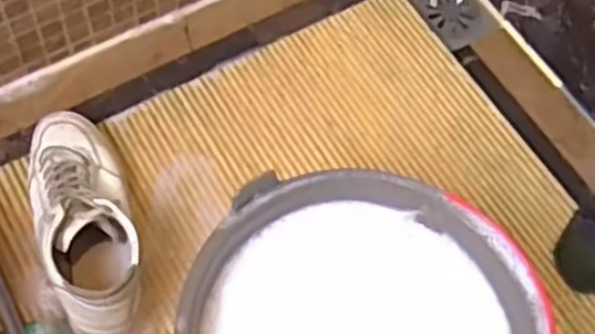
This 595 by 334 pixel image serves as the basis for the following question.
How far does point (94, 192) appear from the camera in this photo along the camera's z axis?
0.77 metres

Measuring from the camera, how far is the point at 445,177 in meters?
0.89

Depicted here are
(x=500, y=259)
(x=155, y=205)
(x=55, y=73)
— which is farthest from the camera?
(x=55, y=73)

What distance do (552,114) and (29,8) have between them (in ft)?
1.99

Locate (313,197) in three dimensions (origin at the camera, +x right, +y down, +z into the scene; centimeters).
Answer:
(1.3, 2.5, 66.0)

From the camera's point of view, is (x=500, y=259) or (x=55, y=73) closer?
(x=500, y=259)

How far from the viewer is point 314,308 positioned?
65.2cm

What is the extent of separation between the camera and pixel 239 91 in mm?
901

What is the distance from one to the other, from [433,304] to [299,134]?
0.30m

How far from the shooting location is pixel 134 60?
939 mm

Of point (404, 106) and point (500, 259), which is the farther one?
point (404, 106)

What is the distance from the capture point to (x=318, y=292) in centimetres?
65.8

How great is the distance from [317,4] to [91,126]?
13.39 inches

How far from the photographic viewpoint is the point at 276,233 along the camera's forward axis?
0.67m

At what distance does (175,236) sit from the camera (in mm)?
818

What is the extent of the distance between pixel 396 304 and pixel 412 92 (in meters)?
0.34

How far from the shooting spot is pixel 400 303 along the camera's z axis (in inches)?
25.98

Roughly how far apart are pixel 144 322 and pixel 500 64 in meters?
0.53

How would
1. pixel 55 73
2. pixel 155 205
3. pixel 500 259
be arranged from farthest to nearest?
1. pixel 55 73
2. pixel 155 205
3. pixel 500 259

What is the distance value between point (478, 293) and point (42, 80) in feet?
1.80

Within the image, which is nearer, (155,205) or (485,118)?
(155,205)

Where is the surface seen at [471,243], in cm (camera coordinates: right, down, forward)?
(14.3, 6.3, 66.5)

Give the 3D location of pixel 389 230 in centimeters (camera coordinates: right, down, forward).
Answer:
(7.8, 5.4, 68.3)
